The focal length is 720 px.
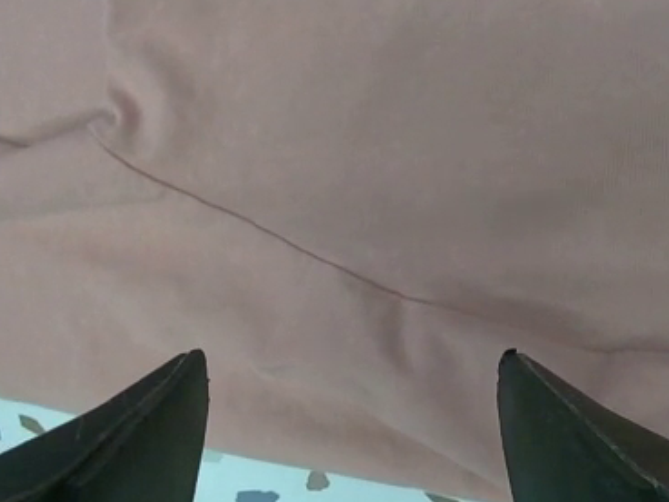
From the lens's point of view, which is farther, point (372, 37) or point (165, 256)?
point (165, 256)

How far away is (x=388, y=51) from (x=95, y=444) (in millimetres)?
147

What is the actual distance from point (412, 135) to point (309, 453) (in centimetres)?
12.4

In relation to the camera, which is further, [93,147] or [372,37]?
[93,147]

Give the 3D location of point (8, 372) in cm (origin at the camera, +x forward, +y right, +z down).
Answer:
(30.2, -13.8, 5.1)

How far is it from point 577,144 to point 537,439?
0.106 metres

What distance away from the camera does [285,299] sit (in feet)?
0.799

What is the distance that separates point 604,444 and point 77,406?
250 millimetres

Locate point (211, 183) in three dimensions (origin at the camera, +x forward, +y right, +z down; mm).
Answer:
(239, -41, -22)

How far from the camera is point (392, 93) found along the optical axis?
0.209 meters

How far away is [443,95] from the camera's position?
0.671 ft

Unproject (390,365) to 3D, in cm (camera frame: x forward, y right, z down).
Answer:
(23.8, 1.9, 3.8)

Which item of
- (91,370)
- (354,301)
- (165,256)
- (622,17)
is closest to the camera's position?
(622,17)

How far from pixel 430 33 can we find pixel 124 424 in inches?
5.62

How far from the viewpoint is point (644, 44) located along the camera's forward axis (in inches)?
7.21

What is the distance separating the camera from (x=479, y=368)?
0.227m

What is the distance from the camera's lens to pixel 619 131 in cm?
19.1

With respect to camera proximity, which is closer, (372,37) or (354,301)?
(372,37)

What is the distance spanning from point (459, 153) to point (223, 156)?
77 millimetres

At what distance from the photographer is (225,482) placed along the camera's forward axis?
0.280 meters

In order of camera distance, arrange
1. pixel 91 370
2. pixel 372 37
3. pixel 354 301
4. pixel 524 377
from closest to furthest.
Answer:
pixel 524 377
pixel 372 37
pixel 354 301
pixel 91 370

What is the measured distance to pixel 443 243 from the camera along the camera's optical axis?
0.716 feet

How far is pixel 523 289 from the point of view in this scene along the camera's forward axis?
8.41 inches
